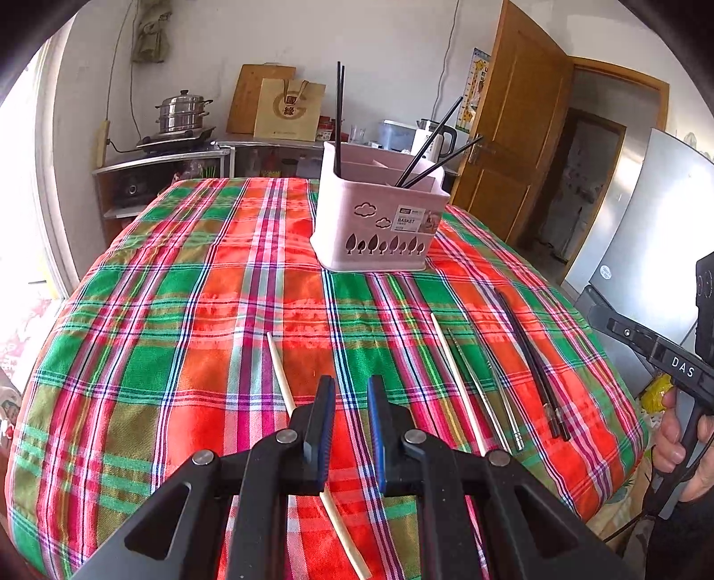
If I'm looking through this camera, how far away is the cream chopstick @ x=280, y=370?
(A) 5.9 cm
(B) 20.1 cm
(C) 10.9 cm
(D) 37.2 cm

(B)

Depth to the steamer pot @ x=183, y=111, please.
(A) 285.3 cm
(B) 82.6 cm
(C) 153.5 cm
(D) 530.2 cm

(B)

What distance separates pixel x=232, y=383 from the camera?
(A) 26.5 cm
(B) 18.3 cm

(B)

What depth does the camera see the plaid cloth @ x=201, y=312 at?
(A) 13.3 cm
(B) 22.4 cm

(B)

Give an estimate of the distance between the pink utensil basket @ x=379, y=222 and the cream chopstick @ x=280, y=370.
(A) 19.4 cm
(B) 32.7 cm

(A)

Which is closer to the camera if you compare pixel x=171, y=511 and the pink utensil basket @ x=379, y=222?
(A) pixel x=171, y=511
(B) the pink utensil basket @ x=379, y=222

(A)

